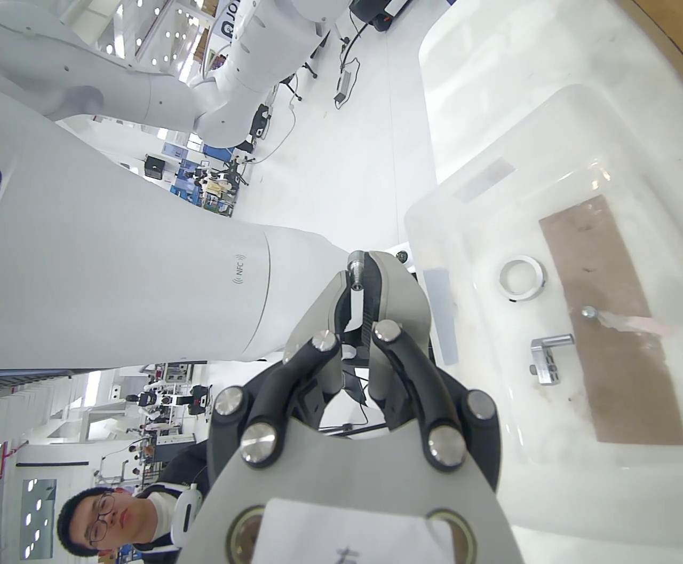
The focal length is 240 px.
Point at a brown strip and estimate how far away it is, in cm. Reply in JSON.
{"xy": [612, 370], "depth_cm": 20.2}
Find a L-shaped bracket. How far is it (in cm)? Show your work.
Position in the image: (547, 355)
Opposite edges: (550, 385), (552, 336)
Apparent span = √((552 - 550)² + (385 - 336)²) = 49 px
Physical span ≈ 4.6 cm
Depth = focal length × physical span / apparent span = 240 × 4.6 / 49 = 22.5 cm
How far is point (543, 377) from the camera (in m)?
0.233
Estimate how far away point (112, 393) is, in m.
3.254
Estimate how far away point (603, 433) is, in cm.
19.8
